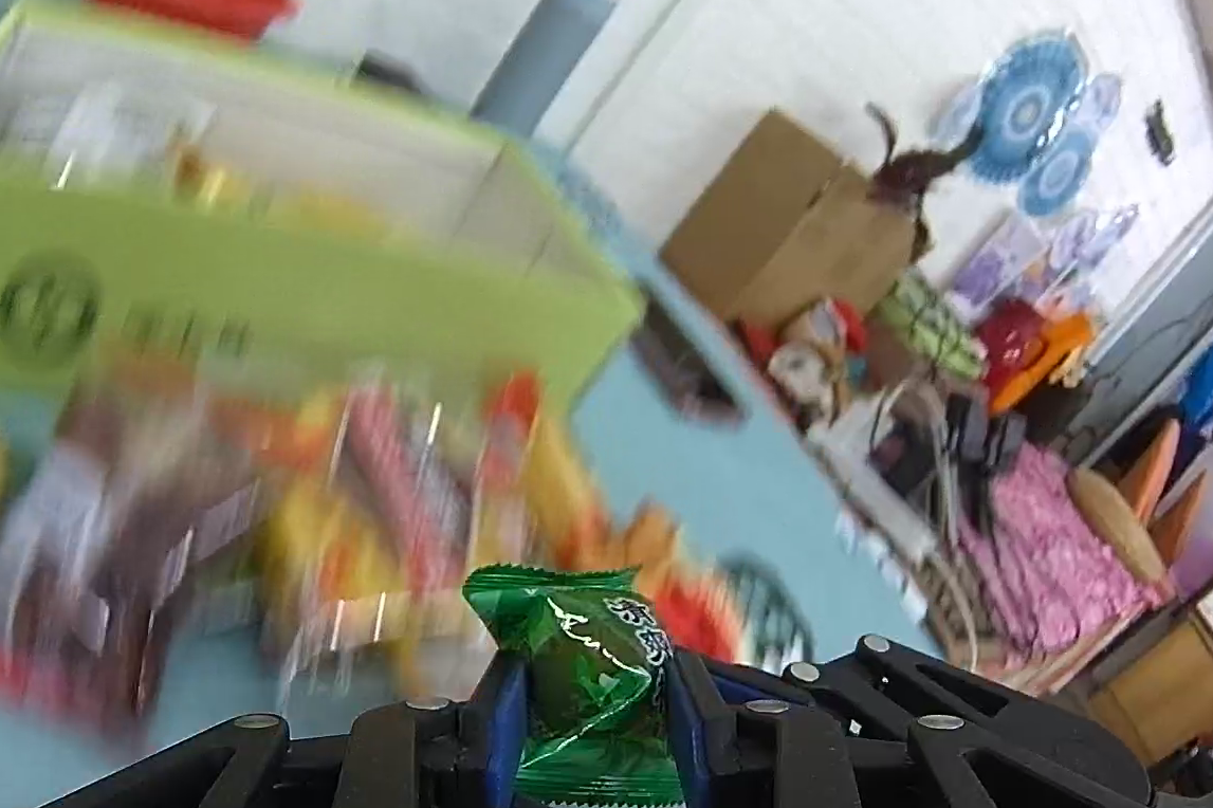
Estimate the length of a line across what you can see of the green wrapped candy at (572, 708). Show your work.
True size ≈ 4.4 cm
Edges: (563, 571), (580, 805)
Size in the image = √((580 − 563)² + (805 − 571)²) = 235 px
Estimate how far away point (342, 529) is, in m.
0.205
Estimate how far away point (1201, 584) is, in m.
2.178
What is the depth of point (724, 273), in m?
0.941
